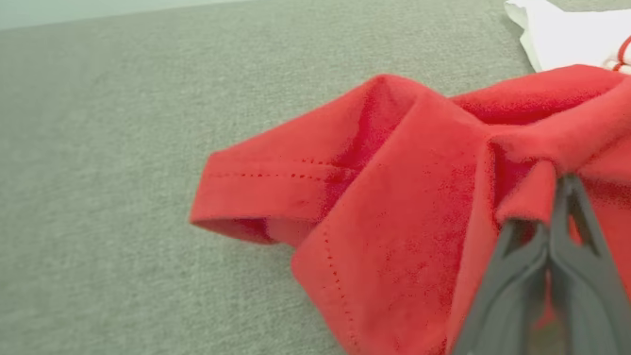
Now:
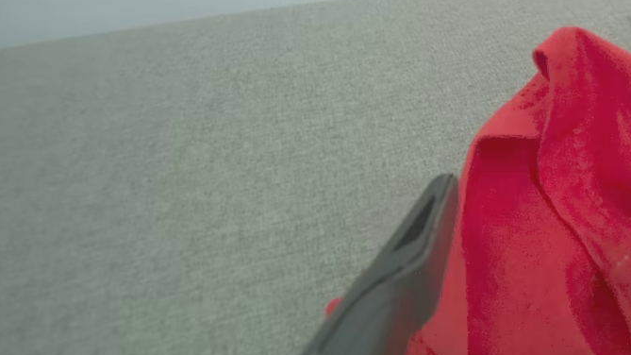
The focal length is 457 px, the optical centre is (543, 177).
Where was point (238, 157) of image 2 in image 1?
[109, 118]
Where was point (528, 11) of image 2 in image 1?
[410, 9]
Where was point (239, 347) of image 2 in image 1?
[73, 256]
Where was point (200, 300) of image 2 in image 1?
[49, 223]
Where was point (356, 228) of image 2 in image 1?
[196, 171]
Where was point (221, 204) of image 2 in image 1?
[84, 153]
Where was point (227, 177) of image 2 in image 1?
[96, 134]
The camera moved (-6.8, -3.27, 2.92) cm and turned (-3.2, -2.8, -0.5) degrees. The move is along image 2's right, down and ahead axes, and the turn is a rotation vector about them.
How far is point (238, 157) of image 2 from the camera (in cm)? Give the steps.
Match in image 1: (109, 118)
Lens distortion: too large to triangulate
Depth ~ 18.1 cm
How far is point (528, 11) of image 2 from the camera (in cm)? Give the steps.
Match in image 1: (410, 9)
Lens distortion: small
Corrected for the turn = (410, 9) rotated by (3.2, 2.8, 0.5) degrees = (433, -19)
Disparity in x = 433 - 528 = -95 px
Pixels from centre = 433 - 543 = -110 px
Depth = (focal length * move right - pixels from centre * move ahead) / disparity = (457 * (-6.8) - (-110) * 2.92) / (-95) = (-3107.6 - (-321.2)) / (-95) = -2786.4 / (-95) = 29.3 cm
